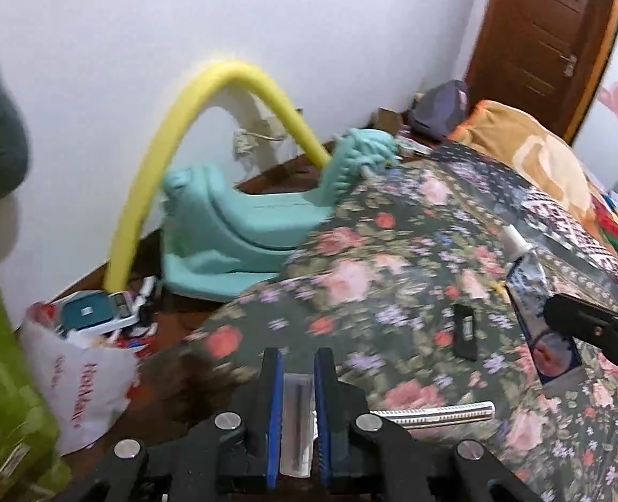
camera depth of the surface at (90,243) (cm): 70.6
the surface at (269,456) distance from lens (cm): 6.6
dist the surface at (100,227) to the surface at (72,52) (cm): 44.7
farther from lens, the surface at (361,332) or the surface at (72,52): surface at (72,52)
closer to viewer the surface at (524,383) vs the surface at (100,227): surface at (524,383)
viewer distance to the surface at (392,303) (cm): 31.3
